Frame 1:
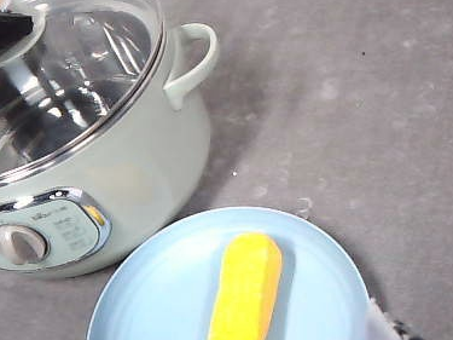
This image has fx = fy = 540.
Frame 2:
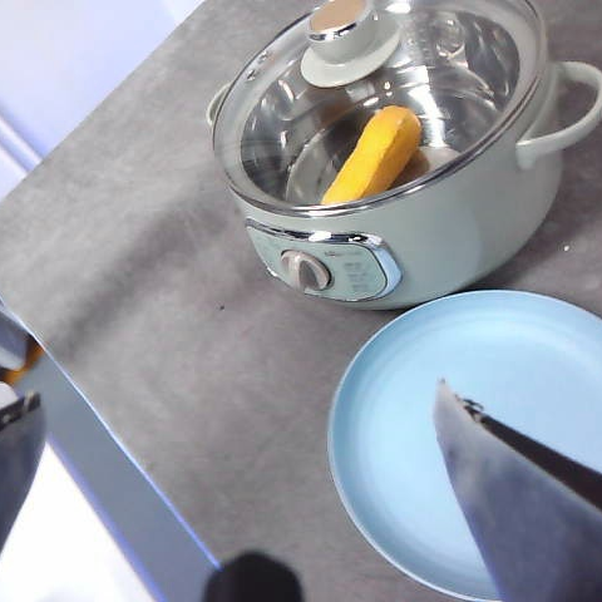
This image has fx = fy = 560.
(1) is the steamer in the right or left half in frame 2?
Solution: right
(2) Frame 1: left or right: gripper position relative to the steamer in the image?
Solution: right
